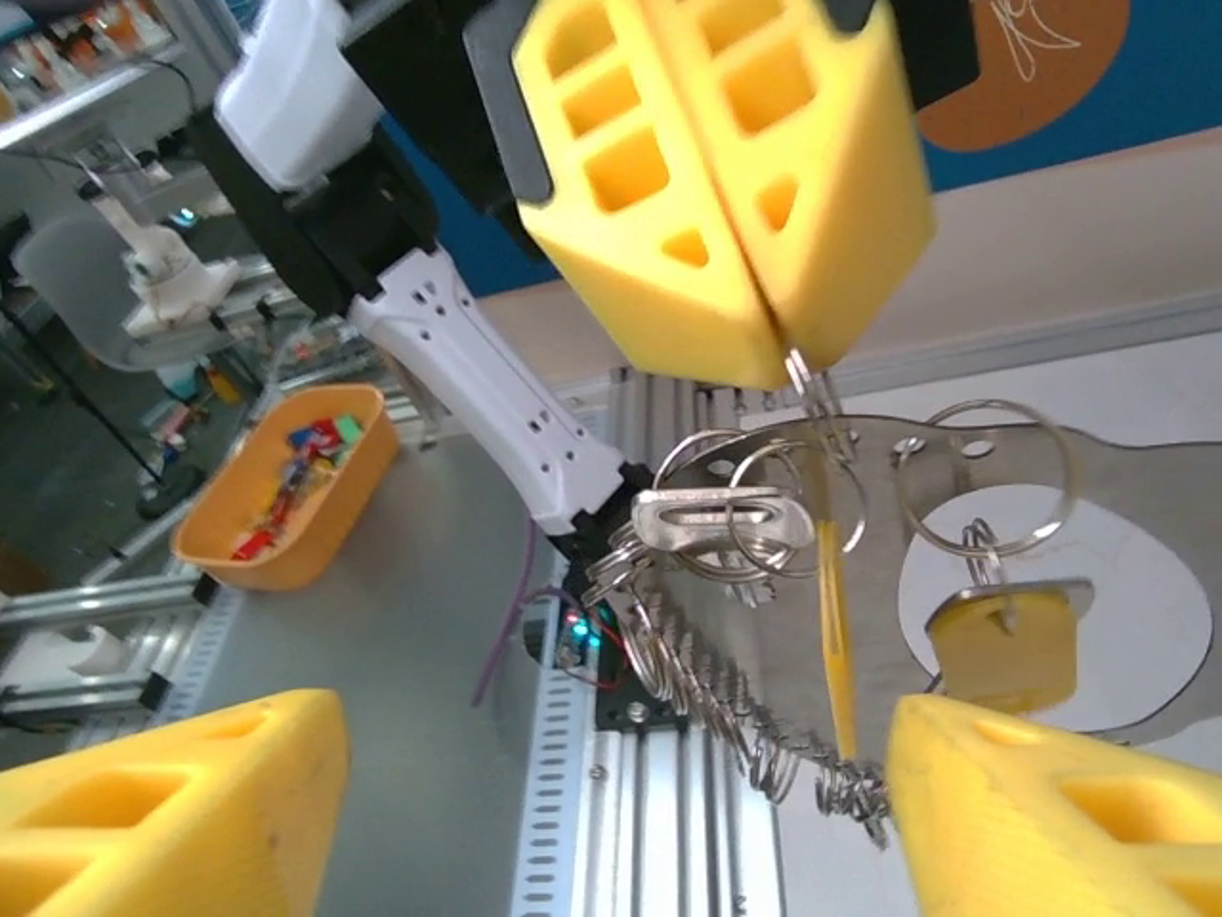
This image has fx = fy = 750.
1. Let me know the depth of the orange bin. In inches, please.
roughly 31.5 inches
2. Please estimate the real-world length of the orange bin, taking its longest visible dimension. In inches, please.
roughly 10.0 inches
